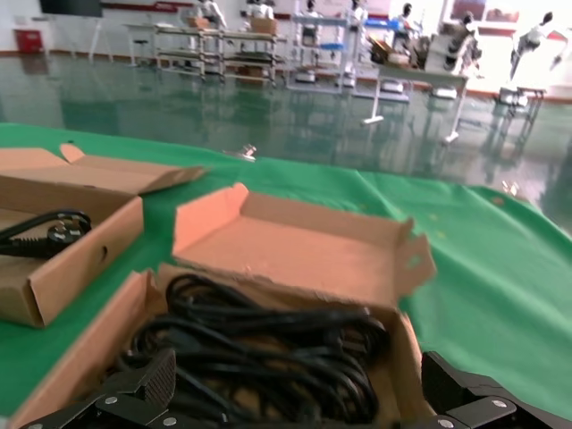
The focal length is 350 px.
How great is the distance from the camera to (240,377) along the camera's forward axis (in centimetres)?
27.2

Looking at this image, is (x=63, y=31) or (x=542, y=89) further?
(x=63, y=31)

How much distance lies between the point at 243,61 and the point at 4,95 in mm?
3292

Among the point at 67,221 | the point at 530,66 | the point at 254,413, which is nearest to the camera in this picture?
the point at 254,413

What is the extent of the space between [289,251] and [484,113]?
5.272 meters

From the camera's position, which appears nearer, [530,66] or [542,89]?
[542,89]

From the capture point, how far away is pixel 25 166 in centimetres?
55.6

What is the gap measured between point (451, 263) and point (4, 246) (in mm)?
529

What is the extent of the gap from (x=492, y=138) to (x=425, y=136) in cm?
75.3

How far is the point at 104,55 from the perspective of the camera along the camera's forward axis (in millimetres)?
6055

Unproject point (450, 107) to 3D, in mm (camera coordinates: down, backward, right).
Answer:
(-1549, -4966, 2329)

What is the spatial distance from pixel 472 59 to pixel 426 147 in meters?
0.866

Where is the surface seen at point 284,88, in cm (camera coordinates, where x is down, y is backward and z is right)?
(-201.4, -553.6, -5.0)

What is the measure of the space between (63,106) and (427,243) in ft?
15.102

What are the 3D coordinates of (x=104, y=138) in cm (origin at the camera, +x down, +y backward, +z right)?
(-17.6, -79.2, -41.8)

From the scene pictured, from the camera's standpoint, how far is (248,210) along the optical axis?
1.713 feet

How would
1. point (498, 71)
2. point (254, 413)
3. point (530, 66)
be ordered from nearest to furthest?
point (254, 413) → point (530, 66) → point (498, 71)

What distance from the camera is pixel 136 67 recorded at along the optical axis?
601.9 centimetres

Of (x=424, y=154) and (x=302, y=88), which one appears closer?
(x=424, y=154)

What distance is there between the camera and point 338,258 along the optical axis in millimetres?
429

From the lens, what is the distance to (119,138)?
0.800 meters

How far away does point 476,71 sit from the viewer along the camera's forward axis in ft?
10.786

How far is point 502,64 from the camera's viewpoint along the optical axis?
488.6 cm
